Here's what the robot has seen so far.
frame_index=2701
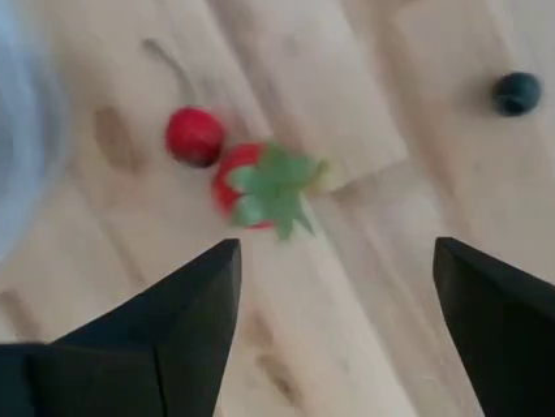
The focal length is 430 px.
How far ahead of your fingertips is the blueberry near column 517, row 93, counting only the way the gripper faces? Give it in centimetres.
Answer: About 4.4 cm
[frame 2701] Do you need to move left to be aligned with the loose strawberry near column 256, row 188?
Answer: Yes
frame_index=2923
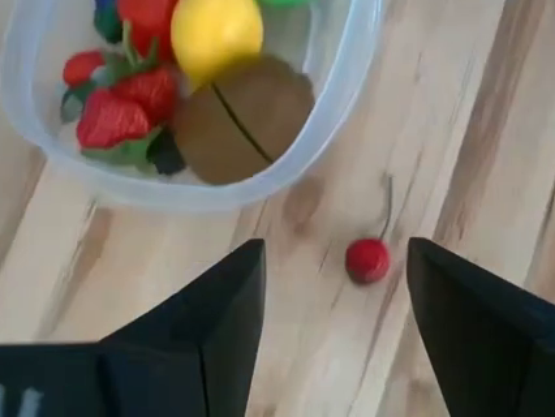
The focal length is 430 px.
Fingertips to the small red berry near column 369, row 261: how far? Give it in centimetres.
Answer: About 8.2 cm
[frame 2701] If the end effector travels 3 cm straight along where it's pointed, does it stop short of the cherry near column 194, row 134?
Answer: Yes
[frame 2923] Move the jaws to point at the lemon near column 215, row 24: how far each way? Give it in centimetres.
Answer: Left: 5.0 cm, up: 5.7 cm
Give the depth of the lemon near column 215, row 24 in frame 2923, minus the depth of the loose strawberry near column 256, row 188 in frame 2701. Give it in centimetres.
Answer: 5.1 cm
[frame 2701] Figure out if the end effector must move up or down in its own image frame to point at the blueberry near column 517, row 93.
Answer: Up
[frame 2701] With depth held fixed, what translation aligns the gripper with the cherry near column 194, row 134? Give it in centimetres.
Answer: Left: 5.0 cm, up: 1.8 cm
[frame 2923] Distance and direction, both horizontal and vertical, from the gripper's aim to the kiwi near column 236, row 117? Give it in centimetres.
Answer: Left: 3.8 cm, up: 2.1 cm
